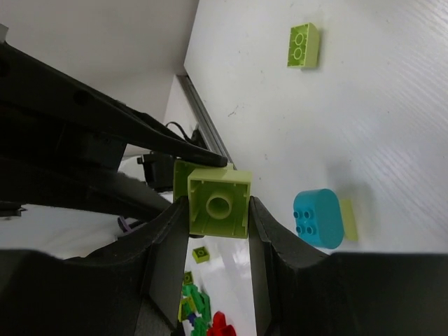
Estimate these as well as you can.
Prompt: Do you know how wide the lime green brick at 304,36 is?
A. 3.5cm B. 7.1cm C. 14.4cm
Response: A.

